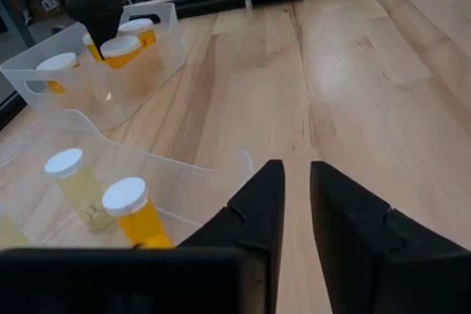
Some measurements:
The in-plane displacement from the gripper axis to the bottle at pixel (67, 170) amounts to 0.152 m left and 0.067 m down.
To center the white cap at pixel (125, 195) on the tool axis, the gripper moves 0.096 m left and 0.063 m down.
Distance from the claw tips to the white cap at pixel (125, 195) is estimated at 0.149 m.
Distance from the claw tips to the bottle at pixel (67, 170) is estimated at 0.212 m.
